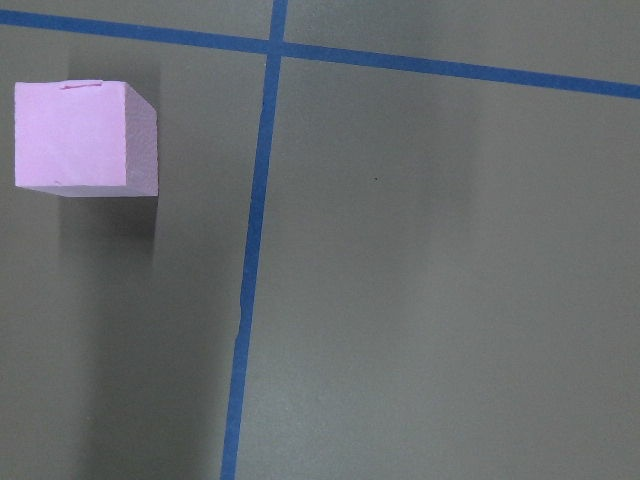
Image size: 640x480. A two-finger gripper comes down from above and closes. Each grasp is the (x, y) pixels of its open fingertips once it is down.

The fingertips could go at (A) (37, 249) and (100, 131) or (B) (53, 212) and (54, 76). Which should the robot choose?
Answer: B

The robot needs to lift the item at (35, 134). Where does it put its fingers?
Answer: [[73, 78], [109, 211]]

